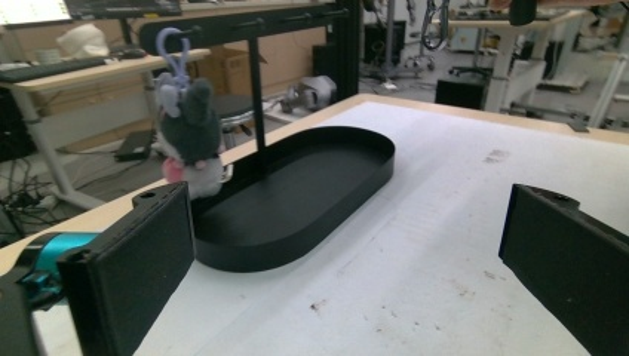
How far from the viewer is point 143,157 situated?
80.37 inches

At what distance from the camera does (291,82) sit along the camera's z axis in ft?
10.537

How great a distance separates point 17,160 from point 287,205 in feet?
8.276

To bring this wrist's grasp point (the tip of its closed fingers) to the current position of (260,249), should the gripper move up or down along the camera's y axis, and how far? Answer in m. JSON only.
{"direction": "down", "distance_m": 0.052}

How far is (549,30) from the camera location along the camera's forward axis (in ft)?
7.357

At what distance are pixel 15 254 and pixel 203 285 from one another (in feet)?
0.775

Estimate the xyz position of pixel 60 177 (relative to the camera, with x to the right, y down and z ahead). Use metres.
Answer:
(-1.196, -0.002, 1.498)

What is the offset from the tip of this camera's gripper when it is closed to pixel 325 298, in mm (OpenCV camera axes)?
(-1, 86, 135)

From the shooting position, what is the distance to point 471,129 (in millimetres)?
534

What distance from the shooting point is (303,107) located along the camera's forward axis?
2.507 m

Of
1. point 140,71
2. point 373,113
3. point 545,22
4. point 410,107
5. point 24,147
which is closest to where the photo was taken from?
point 373,113

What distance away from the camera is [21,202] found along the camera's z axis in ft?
5.165

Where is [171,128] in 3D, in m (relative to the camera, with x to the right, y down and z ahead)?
(-0.122, -0.042, 0.274)

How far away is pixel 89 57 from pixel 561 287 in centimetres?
174.5

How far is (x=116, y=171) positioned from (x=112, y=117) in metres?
0.367

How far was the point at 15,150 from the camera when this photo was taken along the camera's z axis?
2025 millimetres

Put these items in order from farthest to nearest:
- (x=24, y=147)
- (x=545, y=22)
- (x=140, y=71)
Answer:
(x=24, y=147), (x=545, y=22), (x=140, y=71)

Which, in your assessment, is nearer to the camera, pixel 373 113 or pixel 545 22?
pixel 373 113

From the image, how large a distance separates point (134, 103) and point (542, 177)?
6.246 ft

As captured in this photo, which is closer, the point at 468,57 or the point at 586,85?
the point at 586,85

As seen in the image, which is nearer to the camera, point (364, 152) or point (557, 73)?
point (364, 152)

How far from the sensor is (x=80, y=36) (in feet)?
4.599

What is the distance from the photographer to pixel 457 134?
1.706ft

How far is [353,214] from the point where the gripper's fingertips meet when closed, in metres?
0.232

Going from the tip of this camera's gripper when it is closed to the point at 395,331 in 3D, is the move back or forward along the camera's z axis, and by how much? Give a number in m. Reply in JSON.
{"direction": "forward", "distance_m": 0.108}

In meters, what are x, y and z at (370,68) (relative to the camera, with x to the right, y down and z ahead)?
(0.623, -1.226, 3.625)

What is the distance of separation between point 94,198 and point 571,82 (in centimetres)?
378.7
